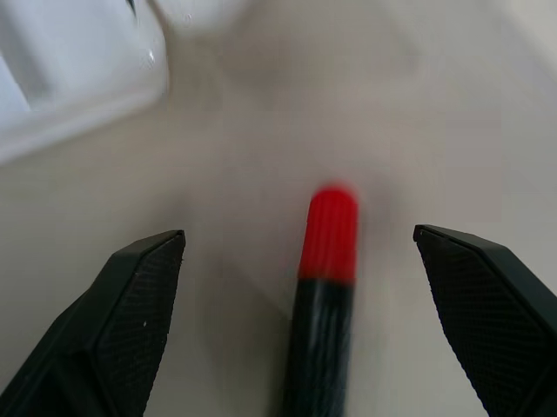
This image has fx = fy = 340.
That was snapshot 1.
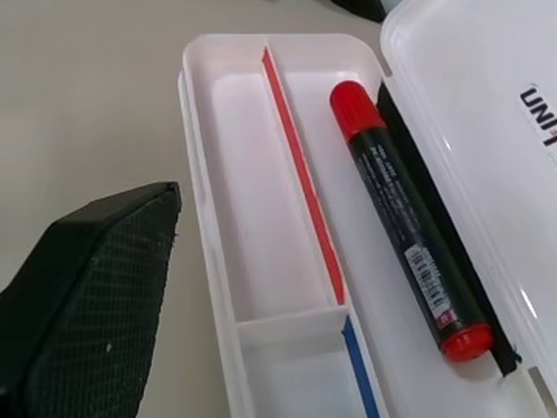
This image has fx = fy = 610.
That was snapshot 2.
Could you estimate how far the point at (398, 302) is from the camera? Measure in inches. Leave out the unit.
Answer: 8.3
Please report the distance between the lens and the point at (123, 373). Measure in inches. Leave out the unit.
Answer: 3.1
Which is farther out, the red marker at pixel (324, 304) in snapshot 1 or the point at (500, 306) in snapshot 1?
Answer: red marker at pixel (324, 304) in snapshot 1
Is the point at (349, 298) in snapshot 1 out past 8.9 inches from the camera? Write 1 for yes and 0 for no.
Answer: 0
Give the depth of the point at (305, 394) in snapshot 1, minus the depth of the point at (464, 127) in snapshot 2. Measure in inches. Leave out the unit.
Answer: -5.1
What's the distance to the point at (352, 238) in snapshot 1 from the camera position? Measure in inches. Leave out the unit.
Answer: 4.3
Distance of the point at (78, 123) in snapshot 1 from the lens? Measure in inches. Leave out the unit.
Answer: 4.3
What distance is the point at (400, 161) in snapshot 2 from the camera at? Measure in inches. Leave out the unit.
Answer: 8.8
